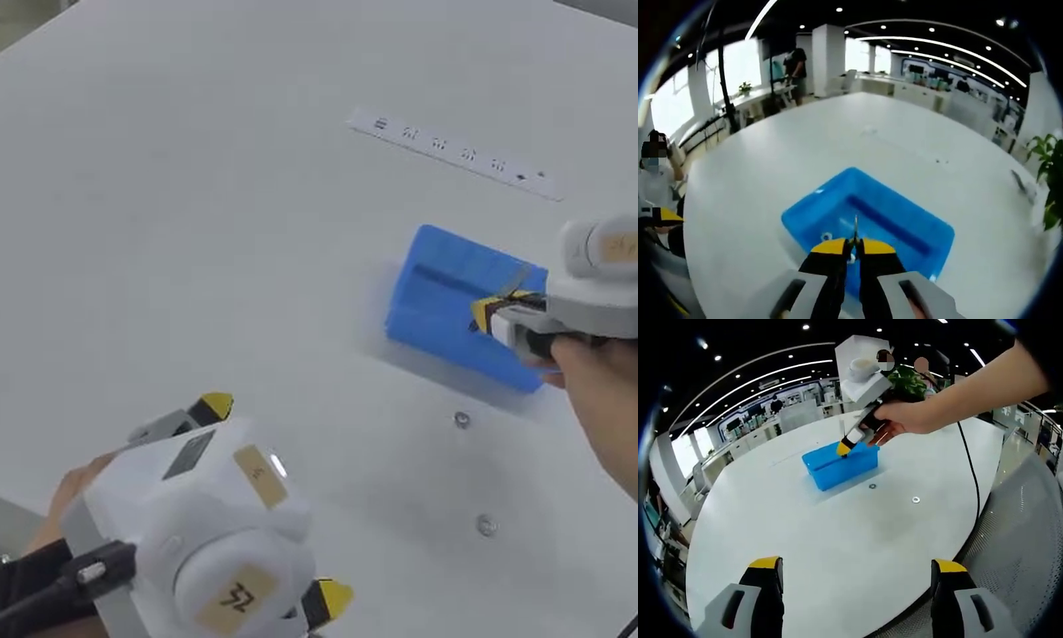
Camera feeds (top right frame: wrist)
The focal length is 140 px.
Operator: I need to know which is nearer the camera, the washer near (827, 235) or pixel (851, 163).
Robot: The washer near (827, 235) is the nearer one.
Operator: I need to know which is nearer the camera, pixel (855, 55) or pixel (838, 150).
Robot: Pixel (838, 150) is the nearer one.
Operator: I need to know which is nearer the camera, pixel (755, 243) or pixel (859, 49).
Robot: Pixel (755, 243) is the nearer one.
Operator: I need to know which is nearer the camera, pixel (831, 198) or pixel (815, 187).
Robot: Pixel (831, 198) is the nearer one.
